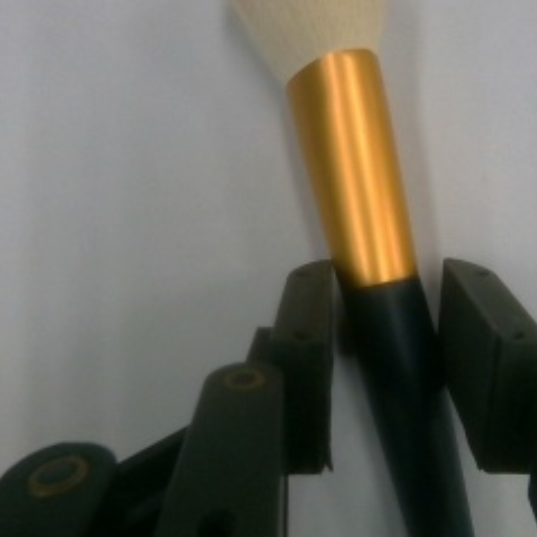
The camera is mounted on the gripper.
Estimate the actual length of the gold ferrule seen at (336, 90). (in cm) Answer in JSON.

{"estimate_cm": 4.1}

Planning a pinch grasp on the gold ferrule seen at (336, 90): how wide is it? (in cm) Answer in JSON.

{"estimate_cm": 1.6}

